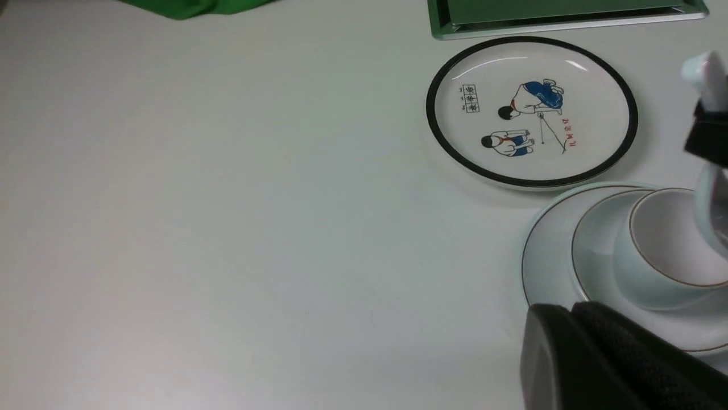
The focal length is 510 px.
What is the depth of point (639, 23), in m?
0.553
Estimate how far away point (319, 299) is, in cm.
41.7
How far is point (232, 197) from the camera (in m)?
0.481
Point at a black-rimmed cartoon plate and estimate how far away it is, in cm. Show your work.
Position in the image: (532, 107)
Edges: (426, 113), (636, 113)
Size in pixels = 636 - 426 = 210 px
Real size ~ 18.9 cm
Distance = focal length * real size / size in pixels = 510 * 18.9 / 210 = 45.9 cm
